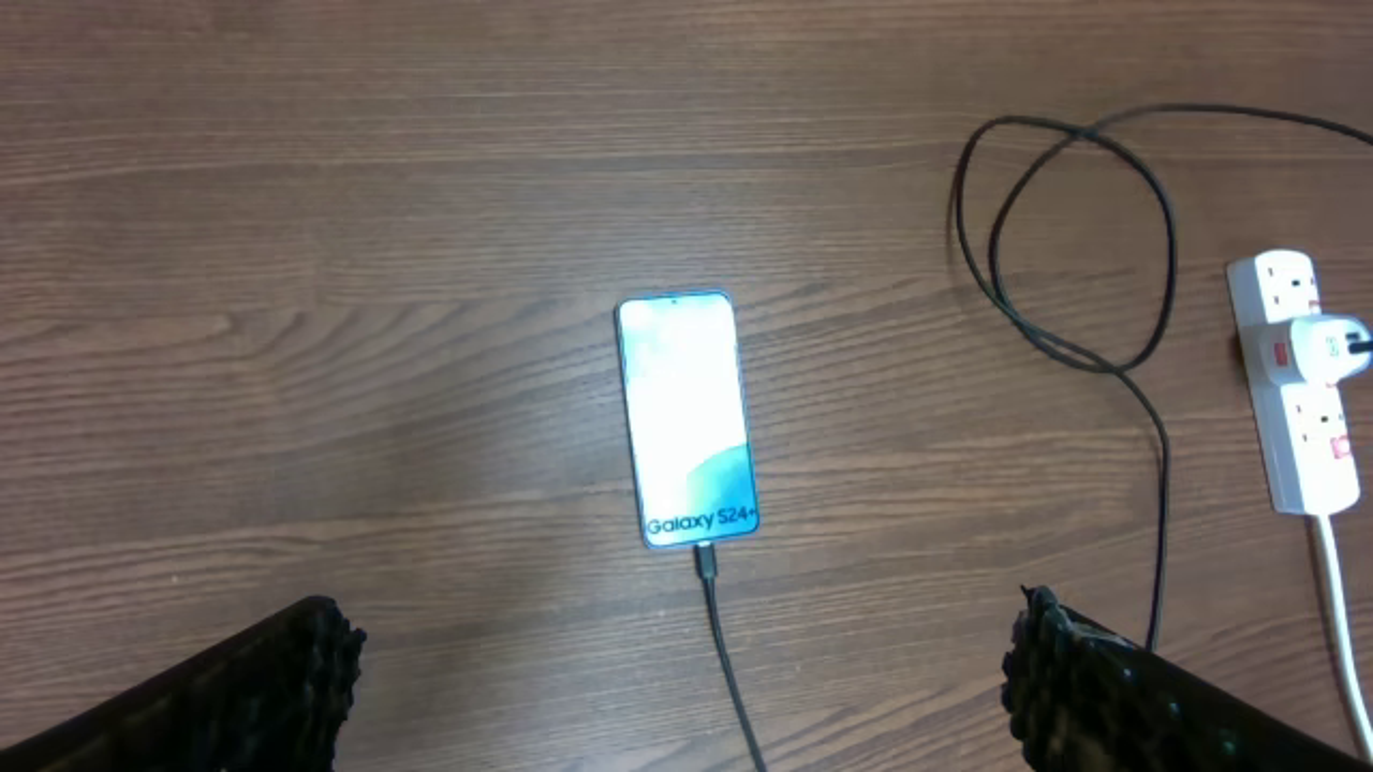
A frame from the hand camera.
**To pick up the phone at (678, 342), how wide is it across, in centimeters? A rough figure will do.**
7 cm

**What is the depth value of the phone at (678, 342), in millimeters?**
447 mm

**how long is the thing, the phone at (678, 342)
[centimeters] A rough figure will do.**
16 cm

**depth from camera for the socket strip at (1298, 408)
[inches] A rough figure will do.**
21 in

